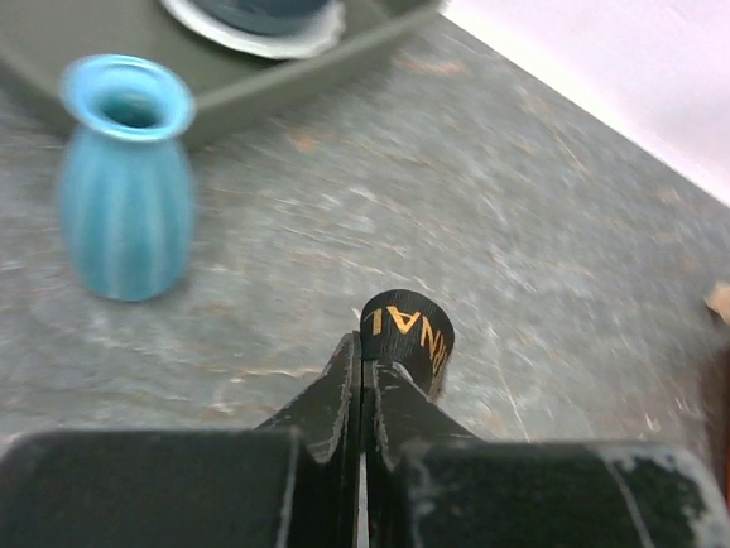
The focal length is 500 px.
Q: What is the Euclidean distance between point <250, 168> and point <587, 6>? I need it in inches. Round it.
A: About 15 inches, straight-line.
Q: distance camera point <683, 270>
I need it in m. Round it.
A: That's 0.47 metres.
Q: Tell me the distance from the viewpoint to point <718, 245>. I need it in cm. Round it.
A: Roughly 52 centimetres from the viewpoint.
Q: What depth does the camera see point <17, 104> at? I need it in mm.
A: It's about 295 millimetres away.
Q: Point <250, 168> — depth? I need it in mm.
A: It's about 336 millimetres away.
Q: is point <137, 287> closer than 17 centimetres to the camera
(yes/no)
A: no
